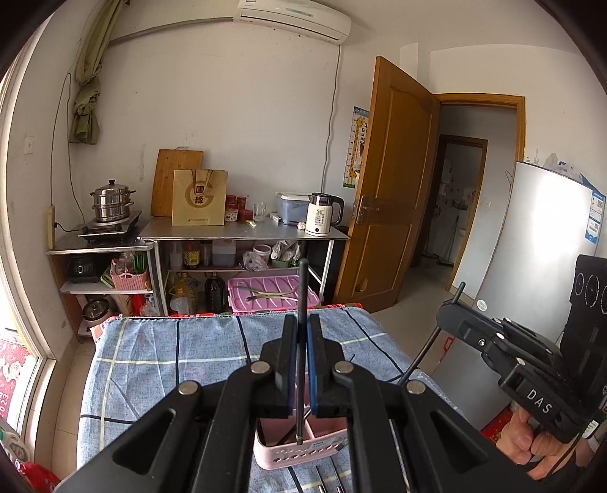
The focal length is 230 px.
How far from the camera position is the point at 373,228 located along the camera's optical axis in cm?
151.2

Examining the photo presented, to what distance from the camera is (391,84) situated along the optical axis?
109.3 centimetres

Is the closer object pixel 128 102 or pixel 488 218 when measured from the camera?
pixel 128 102

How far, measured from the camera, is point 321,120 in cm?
148.4

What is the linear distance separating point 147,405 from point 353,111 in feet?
6.636

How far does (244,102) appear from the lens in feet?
4.105

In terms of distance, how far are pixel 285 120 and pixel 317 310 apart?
133.8 cm

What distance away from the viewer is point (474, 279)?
2271 mm

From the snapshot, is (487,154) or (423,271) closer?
(487,154)

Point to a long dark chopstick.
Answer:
(302, 288)

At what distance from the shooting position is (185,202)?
1146mm

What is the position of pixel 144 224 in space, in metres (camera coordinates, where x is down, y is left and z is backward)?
(-0.226, 0.961, -1.200)

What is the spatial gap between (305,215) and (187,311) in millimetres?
1007

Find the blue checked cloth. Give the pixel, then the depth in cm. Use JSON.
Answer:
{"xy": [171, 353], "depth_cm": 43.7}

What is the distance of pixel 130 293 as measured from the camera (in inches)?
40.18

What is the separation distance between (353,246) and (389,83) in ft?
3.702

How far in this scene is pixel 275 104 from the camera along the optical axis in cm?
132.6

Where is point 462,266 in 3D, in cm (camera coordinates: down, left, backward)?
(6.6, -205.5, -244.0)

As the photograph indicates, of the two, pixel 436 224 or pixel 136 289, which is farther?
pixel 436 224
